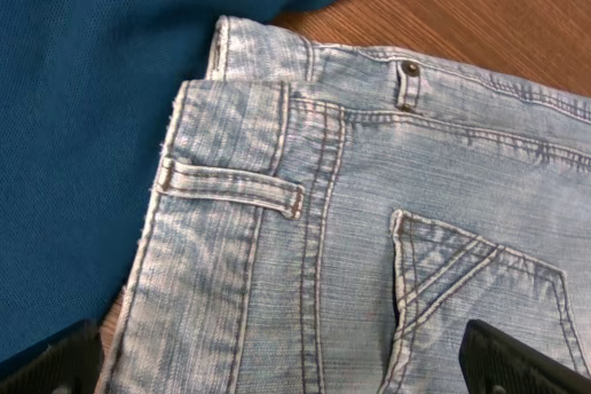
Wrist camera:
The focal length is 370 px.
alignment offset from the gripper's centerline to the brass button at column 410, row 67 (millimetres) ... right by 66, up by 53
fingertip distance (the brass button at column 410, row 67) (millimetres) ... 159
